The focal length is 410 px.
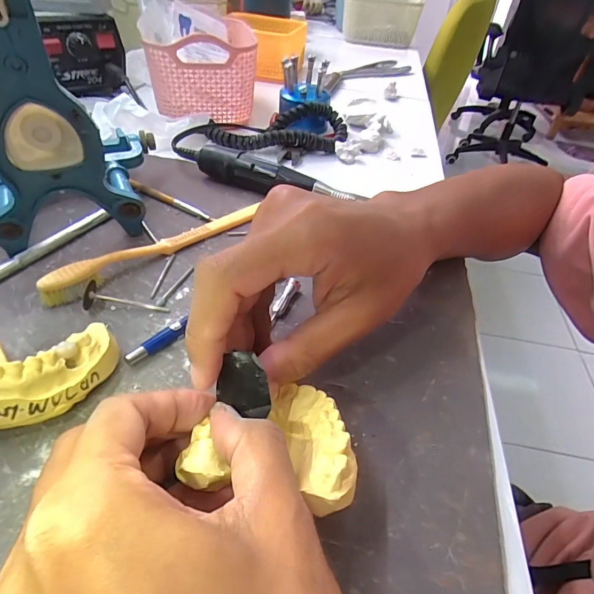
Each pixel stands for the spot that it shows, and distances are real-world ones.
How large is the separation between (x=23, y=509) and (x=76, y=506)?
0.090 meters

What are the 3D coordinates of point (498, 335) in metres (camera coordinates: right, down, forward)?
(0.705, 0.134, 1.426)

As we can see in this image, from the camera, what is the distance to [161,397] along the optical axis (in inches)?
5.78

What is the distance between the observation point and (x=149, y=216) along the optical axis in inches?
12.52

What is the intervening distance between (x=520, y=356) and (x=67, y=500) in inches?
61.45

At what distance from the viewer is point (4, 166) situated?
0.744 feet

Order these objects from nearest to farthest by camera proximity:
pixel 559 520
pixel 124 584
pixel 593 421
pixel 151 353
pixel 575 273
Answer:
1. pixel 124 584
2. pixel 151 353
3. pixel 575 273
4. pixel 559 520
5. pixel 593 421

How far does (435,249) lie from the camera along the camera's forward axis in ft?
0.731

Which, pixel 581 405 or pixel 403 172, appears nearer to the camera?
pixel 403 172

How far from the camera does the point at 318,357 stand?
171 millimetres

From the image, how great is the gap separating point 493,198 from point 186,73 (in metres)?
0.319

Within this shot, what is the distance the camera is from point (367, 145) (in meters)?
0.446

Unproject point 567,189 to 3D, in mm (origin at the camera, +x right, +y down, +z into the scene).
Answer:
(221, -88, 332)

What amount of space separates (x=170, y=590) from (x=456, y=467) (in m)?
0.140

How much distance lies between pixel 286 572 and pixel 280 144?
0.395 metres

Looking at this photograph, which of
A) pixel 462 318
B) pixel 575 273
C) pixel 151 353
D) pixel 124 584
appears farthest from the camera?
pixel 575 273

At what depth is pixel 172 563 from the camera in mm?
89

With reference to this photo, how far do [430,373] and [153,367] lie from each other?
5.82 inches

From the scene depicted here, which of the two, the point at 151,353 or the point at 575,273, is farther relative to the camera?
the point at 575,273

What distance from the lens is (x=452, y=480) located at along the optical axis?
17.9 cm

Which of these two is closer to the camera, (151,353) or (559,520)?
(151,353)

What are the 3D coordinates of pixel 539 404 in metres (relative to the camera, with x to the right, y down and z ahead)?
(0.811, 0.359, 1.361)

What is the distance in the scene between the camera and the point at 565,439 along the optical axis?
1238 mm
